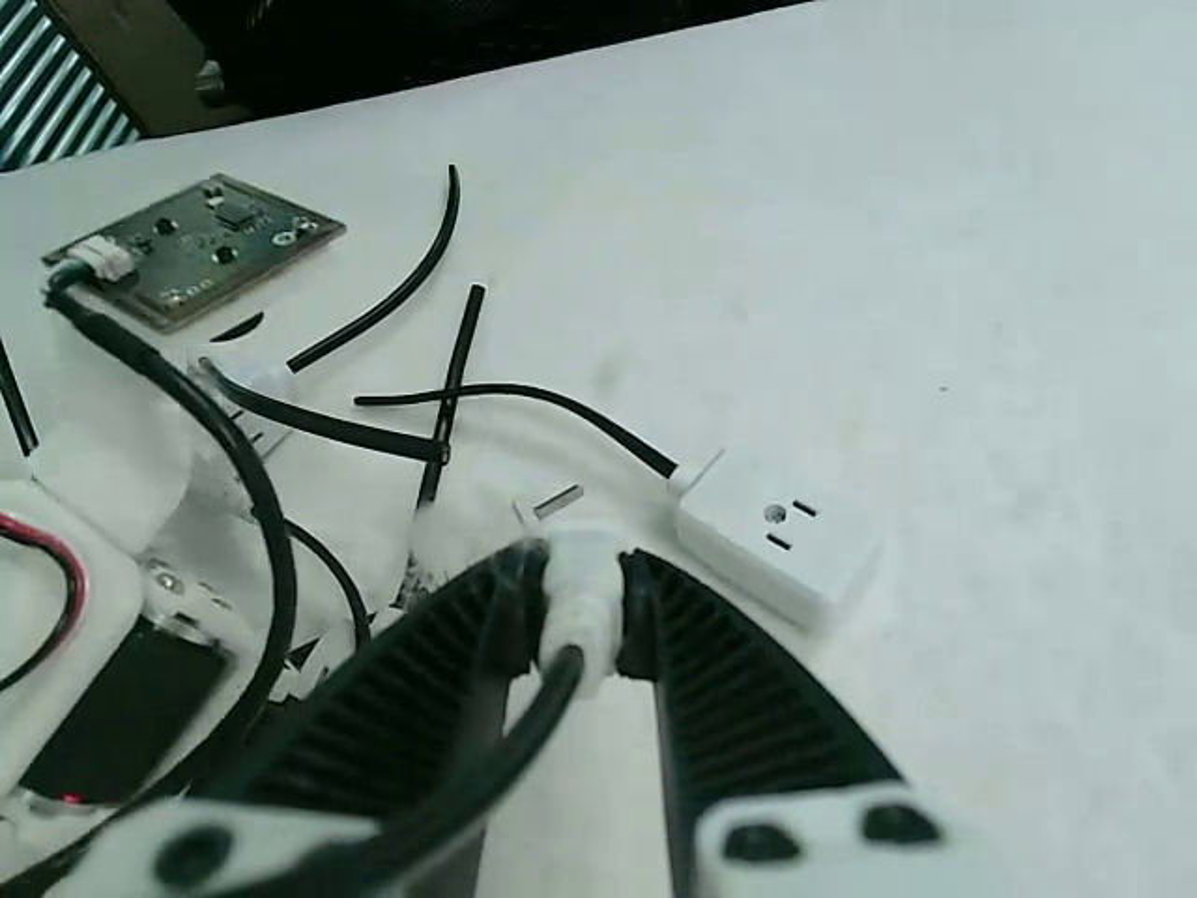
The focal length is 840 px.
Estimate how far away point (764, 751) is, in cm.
8.8
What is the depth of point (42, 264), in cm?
38.4
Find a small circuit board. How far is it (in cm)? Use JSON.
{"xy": [197, 246], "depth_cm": 35.8}
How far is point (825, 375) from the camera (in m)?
0.260
